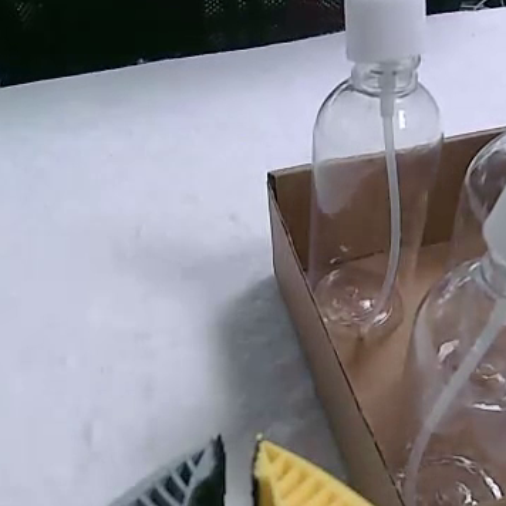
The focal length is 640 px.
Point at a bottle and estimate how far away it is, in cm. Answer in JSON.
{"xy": [377, 134], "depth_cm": 20.7}
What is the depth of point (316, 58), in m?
0.446
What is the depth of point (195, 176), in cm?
35.9
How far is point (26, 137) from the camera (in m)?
0.392
